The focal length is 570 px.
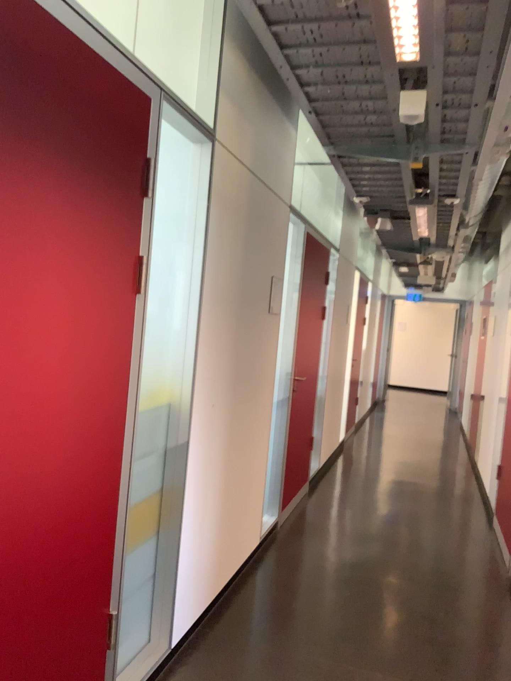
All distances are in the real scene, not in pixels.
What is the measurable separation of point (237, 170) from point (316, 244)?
1.85 meters

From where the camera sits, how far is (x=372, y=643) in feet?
8.65

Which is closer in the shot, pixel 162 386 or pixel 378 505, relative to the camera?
pixel 162 386

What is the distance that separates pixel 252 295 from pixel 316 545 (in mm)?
1775

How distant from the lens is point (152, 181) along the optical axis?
1.79 metres

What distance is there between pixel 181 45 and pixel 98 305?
1388mm

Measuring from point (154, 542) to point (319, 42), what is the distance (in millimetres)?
1929

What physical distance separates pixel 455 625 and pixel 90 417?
7.48ft

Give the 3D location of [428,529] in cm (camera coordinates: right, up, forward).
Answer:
(126, -140, 419)

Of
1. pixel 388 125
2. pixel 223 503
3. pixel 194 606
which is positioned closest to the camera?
pixel 388 125

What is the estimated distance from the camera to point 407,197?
12.3 ft

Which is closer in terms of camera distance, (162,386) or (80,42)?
(80,42)

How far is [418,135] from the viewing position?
2.45m

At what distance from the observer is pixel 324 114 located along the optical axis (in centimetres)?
240

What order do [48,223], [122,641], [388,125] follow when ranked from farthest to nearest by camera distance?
1. [388,125]
2. [122,641]
3. [48,223]

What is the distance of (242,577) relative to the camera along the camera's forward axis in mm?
3184

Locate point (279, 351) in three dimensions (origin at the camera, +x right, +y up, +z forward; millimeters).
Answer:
(143, -79, 3566)

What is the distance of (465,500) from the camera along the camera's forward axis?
4.97 metres

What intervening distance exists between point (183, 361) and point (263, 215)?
3.58ft

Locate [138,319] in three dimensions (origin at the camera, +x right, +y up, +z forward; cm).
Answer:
(-38, 6, 182)

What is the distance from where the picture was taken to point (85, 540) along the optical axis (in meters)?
1.65

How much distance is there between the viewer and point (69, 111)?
1389 millimetres

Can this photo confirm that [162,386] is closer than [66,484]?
No
